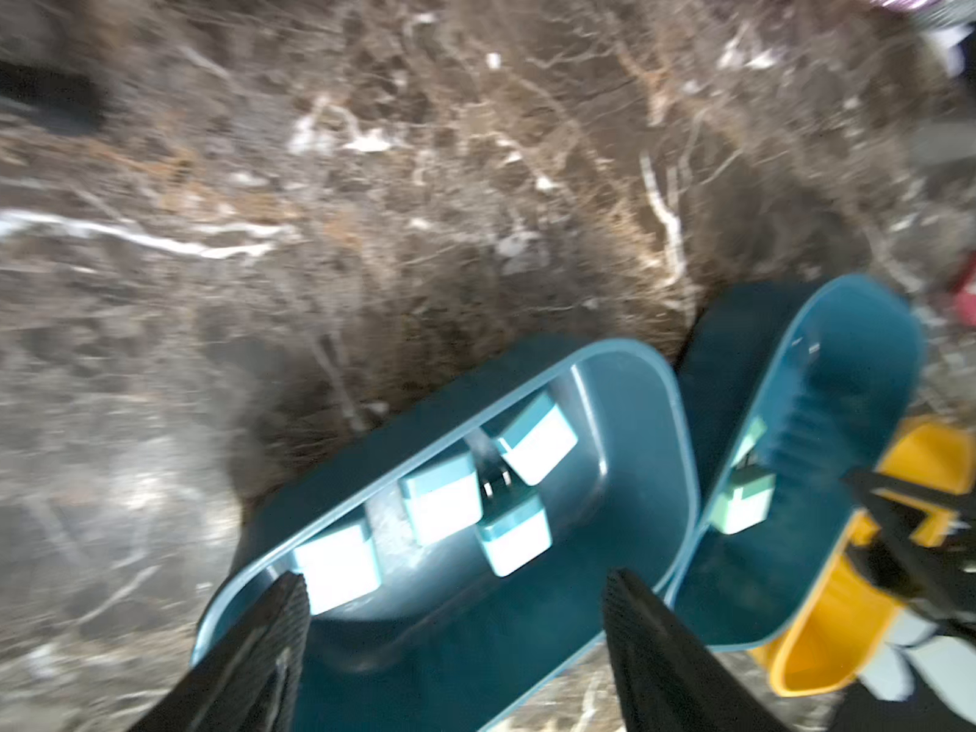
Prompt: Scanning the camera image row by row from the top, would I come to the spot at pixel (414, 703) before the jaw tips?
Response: No.

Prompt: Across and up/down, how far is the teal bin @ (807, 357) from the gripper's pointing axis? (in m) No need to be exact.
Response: Right by 0.28m; down by 0.06m.

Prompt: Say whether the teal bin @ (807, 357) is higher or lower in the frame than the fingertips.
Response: Higher.

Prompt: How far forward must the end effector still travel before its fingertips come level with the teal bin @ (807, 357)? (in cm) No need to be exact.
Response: About 23cm.

